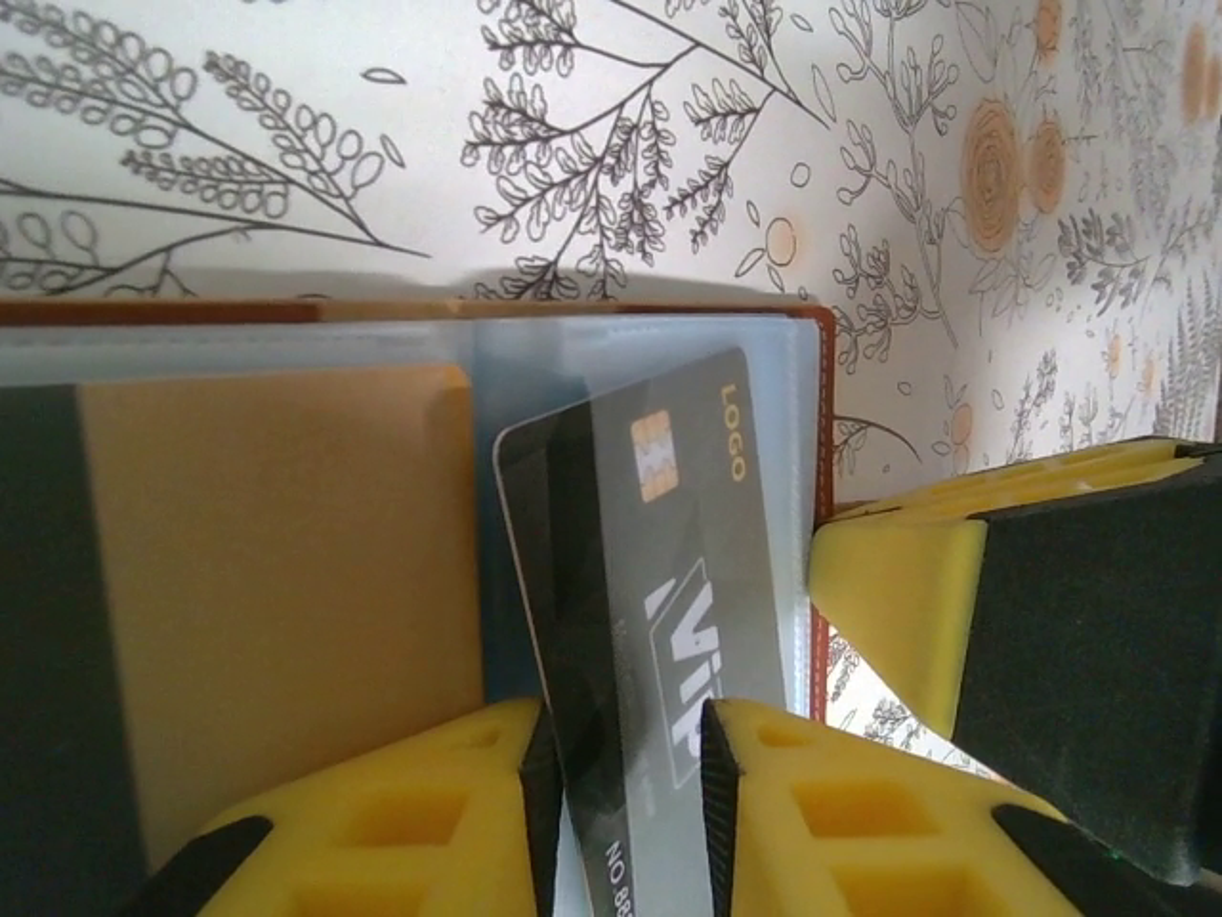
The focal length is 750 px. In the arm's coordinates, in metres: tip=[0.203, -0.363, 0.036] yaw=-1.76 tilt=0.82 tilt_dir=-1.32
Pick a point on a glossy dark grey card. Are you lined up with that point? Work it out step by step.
Glossy dark grey card: pixel (669, 554)
Where the gripper would land if lowered straight down: (617, 724)
Offset right in the picture ≈ 0.013 m
Offset up in the picture ≈ 0.020 m
Picture right, in the arm's axes = (cos(yaw), sin(yaw)) = (cos(-1.76), sin(-1.76)) = (-0.188, -0.982)
Picture up, in the arm's axes = (-sin(yaw), cos(yaw)) = (0.982, -0.188)
Move = offset right × picture right + offset up × picture up = 0.013 × (-0.188, -0.982) + 0.020 × (0.982, -0.188) = (0.017, -0.017) m
Goal = tip + move = (0.203, -0.363) + (0.017, -0.017) = (0.220, -0.380) m
Length of the move = √(0.017² + (-0.017)²) = 0.024 m
Lined up (within 0.02 m)? 0.024 ≥ 0.02, so no
